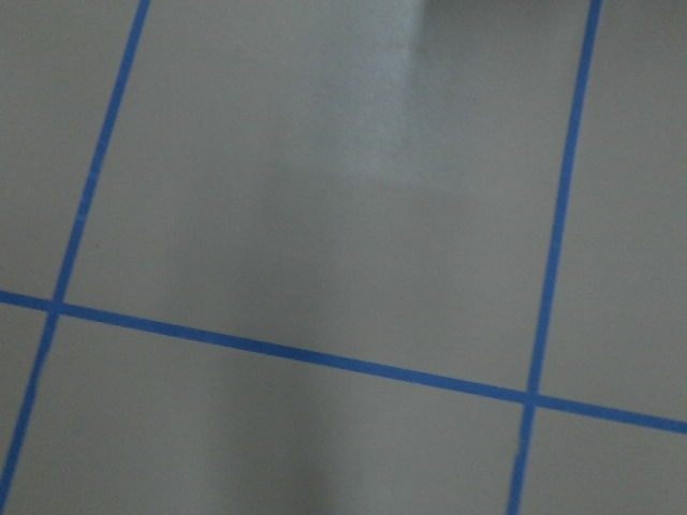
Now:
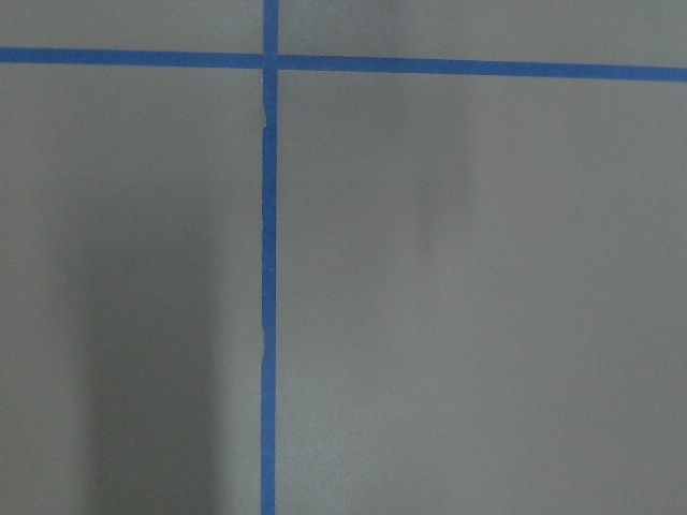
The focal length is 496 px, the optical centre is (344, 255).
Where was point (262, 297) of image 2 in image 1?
out of view
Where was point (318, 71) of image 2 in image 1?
[569, 412]
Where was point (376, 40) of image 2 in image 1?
[620, 393]
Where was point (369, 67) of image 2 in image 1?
[613, 415]
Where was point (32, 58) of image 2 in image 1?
[343, 366]
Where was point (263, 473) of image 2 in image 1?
out of view
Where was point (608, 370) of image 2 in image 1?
out of view
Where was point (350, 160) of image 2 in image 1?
[587, 492]
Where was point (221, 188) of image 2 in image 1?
[476, 499]
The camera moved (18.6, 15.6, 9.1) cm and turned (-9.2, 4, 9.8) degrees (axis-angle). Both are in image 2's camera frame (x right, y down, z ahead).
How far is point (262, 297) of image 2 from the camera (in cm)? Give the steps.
Match in image 1: out of view, so can't triangulate
Depth: about 34.1 cm
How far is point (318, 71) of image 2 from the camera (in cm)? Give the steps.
Match in image 1: (569, 412)
Lens distortion: small
Corrected for the turn = (569, 412) rotated by (9.2, -4, -9.8) degrees = (538, 290)
Parallax in x = 538 - 318 = 220 px
Pixels from centre = 538 - 344 = 194 px
Depth = (focal length * move right - pixels from centre * move ahead) / parallax = (496 * 18.6 - 194 * 9.1) / 220 = (9225.6 - 1765.4) / 220 = 7460.2 / 220 = 33.9 cm
